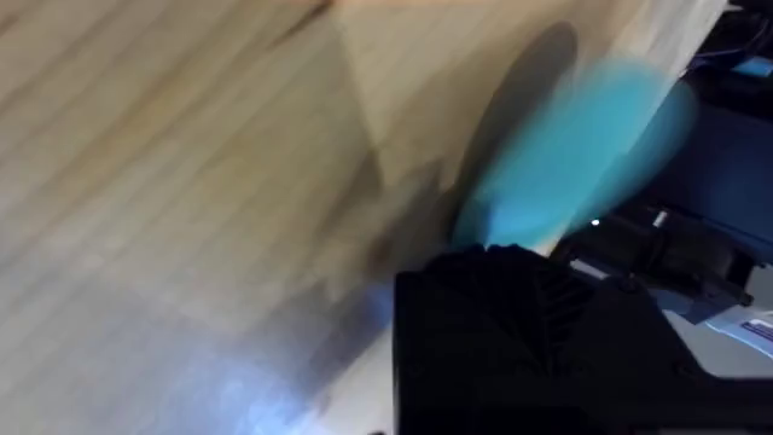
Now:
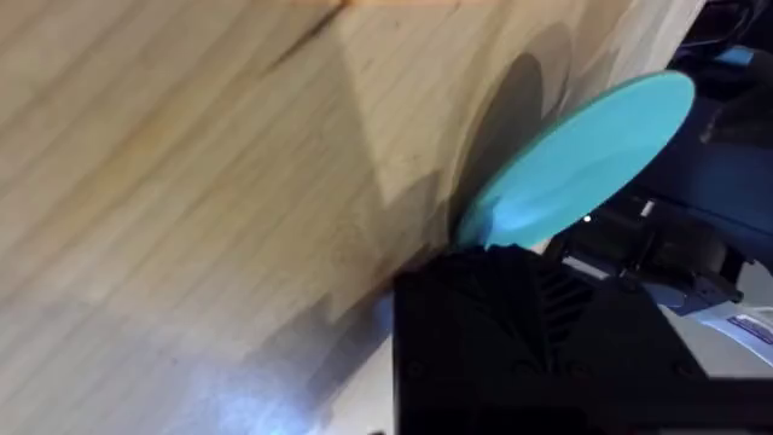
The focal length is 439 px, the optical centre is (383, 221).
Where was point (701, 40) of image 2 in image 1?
[718, 50]
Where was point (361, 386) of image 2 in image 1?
[362, 371]
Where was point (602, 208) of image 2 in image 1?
[611, 213]
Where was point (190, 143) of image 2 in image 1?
[197, 110]
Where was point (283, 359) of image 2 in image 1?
[283, 334]
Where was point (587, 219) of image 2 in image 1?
[595, 223]
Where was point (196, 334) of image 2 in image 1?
[199, 299]
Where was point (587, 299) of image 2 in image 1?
on the gripper
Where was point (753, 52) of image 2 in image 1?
[771, 63]
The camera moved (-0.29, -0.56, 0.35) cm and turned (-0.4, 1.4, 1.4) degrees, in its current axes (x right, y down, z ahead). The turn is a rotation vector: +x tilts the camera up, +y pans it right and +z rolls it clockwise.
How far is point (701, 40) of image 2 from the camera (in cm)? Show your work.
Same point in image 1: (718, 50)
Lens distortion: small
Without the rotation = (718, 50) rotated by (0.4, -1.4, -1.4) degrees = (698, 42)
Shift in x = 698 − 701 = -3 px, too small to triangulate
Depth ≈ 105.6 cm
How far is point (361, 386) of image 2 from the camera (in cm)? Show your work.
Same point in image 1: (362, 371)
Lens distortion: small
Without the rotation = (362, 371) rotated by (0.4, -1.4, -1.4) degrees = (355, 368)
Shift in y = 368 − 386 = -18 px
Pixels from centre = 368 − 221 = 147 px
Depth = (focal length × move down − pixels from centre × move ahead) / shift = (439 × (-0.56) − 147 × 0.35) / (-18) = (-245.84 − 51.45) / (-18) = -297.29 / (-18) = 16.5 cm
